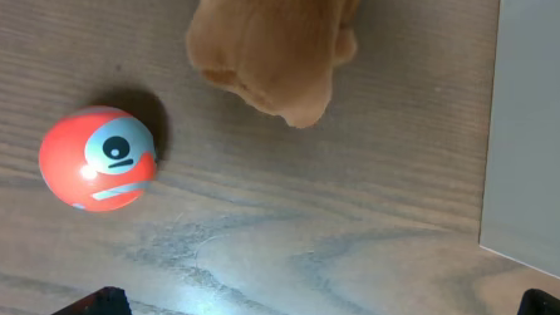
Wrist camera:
From the camera's viewpoint, on which side of the brown plush toy located at (270, 38) is the round red-and-blue toy located at (97, 158) located: left or right?
Answer:
left
If the brown plush toy located at (270, 38) were nudged slightly to the right in the image, would the gap between it and the round red-and-blue toy located at (97, 158) in the photo shrink?
Answer:
no
